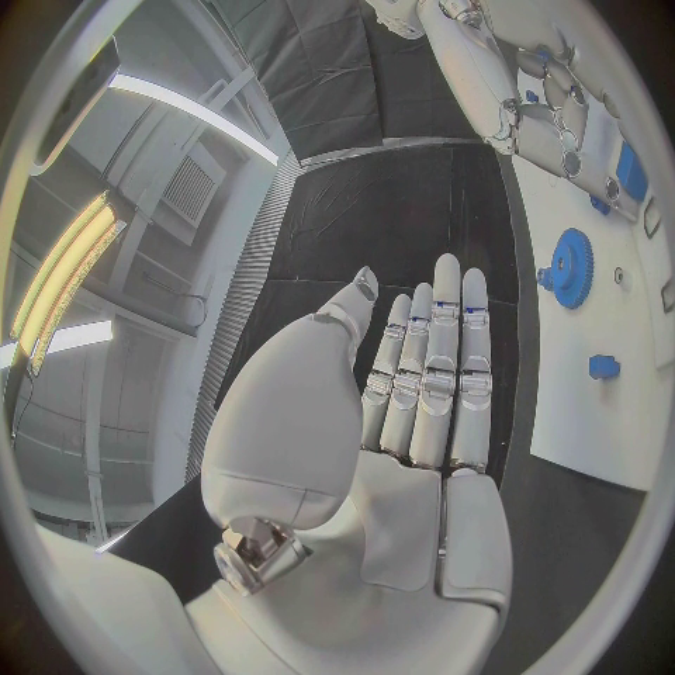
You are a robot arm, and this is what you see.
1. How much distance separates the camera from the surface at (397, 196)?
approx. 0.827 m
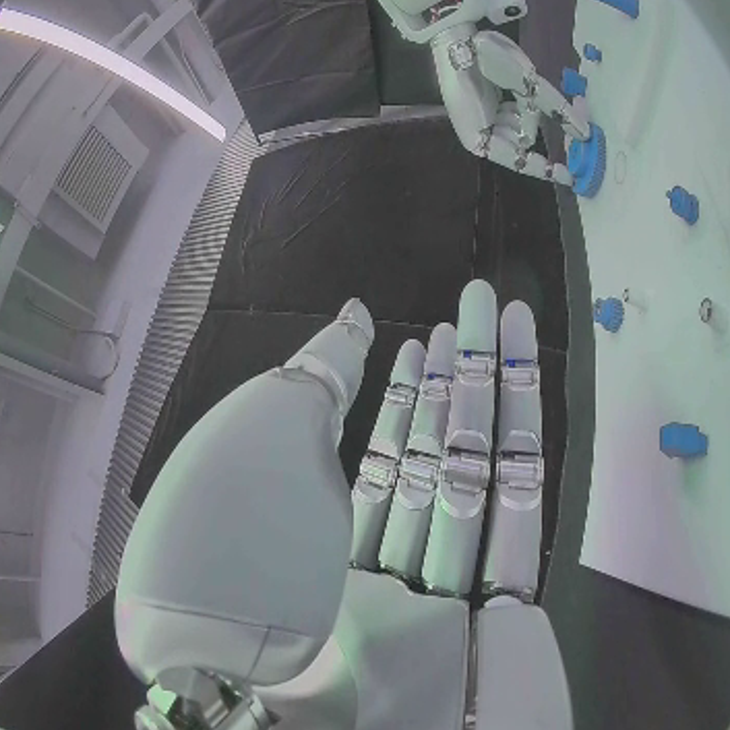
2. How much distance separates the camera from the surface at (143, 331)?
approx. 1.130 m
